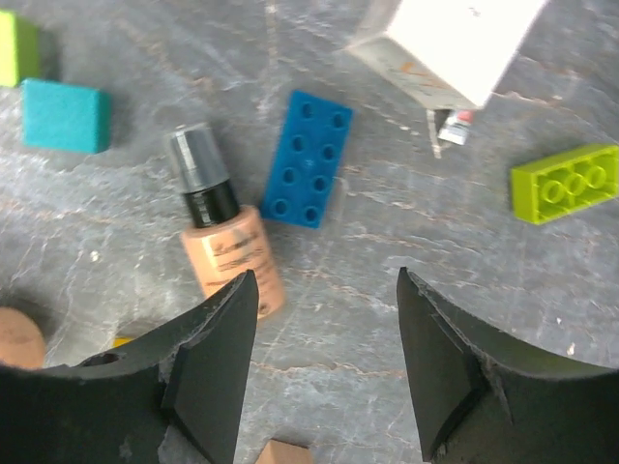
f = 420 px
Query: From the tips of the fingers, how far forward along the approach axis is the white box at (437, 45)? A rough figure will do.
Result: That'd be 0.09 meters.
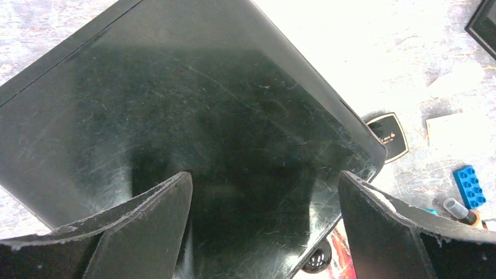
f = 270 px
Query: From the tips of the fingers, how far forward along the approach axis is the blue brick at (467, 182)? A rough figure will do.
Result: That'd be 0.13 meters.
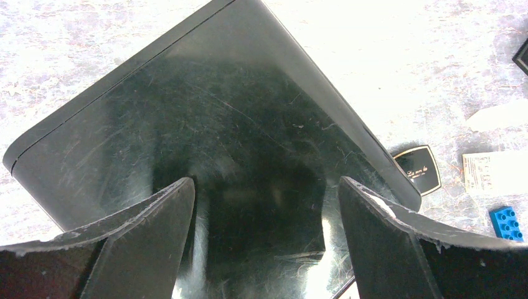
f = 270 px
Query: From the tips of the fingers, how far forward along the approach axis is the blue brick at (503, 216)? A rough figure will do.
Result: That'd be 0.09 meters.
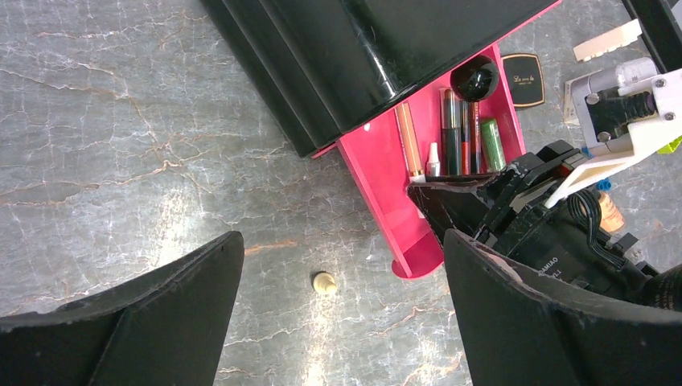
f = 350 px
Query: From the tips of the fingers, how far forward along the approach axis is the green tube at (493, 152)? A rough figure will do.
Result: That'd be 0.17 meters.
